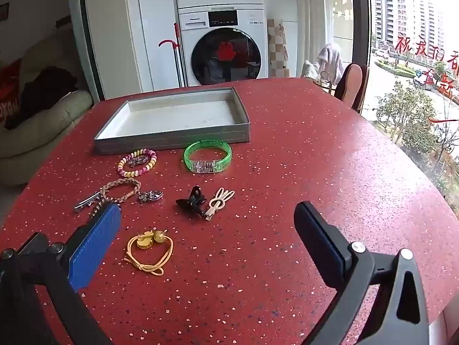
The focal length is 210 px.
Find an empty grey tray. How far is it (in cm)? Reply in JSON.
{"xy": [172, 139], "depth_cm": 35.0}
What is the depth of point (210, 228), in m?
0.217
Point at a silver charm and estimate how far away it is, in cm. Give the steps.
Location: (152, 196)
Opposite edges: (137, 198), (163, 194)
Size in the image = √((163 - 137)² + (198 - 194)²) = 26 px
Physical size ≈ 3.5 cm
Depth = focal length · physical size / size in the image = 210 · 3.5 / 26 = 28.3 cm
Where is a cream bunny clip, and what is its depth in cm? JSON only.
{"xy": [220, 201], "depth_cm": 24.5}
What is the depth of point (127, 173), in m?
0.303
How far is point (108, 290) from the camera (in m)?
0.152
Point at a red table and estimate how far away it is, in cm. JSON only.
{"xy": [312, 184], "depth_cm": 25.0}
